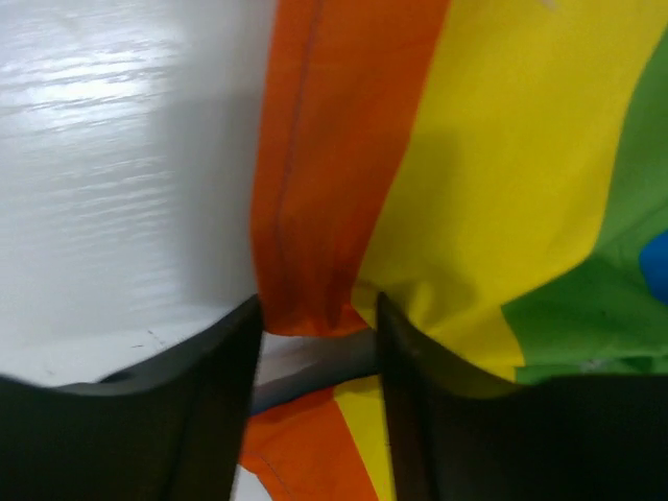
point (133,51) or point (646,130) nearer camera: point (133,51)
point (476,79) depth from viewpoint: 114 millimetres
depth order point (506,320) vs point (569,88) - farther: point (506,320)
